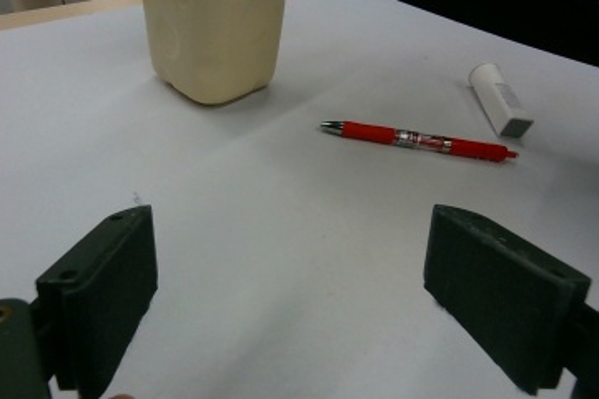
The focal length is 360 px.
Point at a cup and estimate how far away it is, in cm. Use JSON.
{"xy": [213, 45], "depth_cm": 24.5}
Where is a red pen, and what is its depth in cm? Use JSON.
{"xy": [418, 140], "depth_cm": 27.1}
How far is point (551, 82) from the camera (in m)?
0.396
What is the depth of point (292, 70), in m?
0.348
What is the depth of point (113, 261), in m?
0.073
